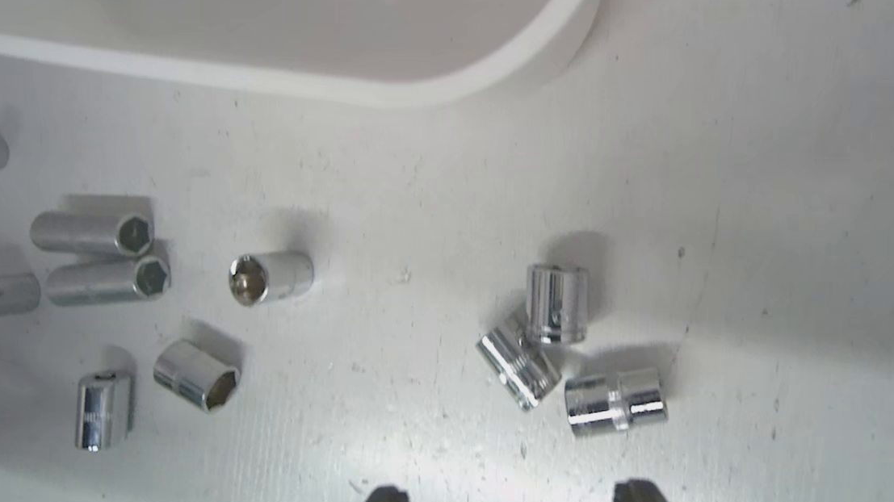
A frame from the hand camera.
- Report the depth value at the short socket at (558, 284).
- ~16.5 centimeters.
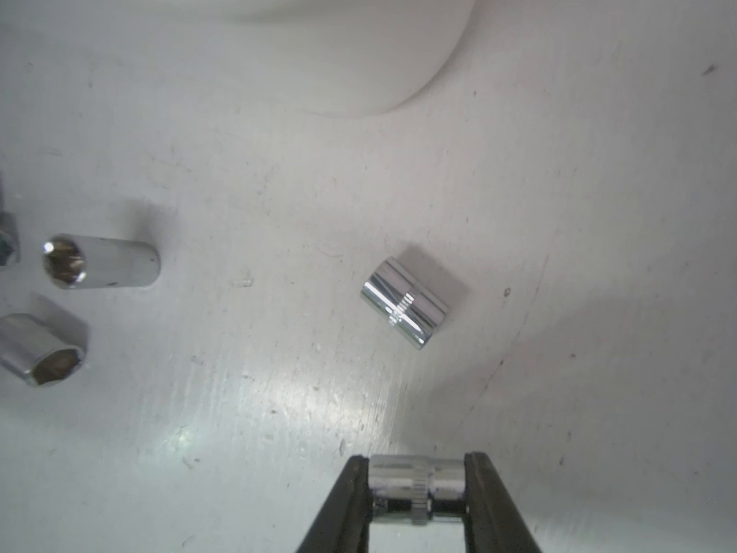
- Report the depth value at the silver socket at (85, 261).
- ~10.1 centimeters.
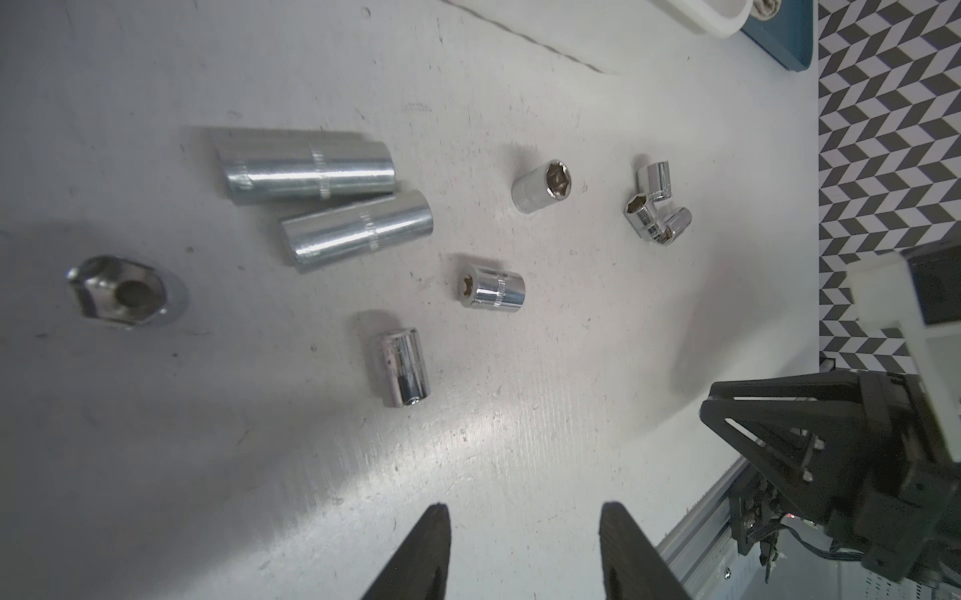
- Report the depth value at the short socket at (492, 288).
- ~14.2 centimeters.
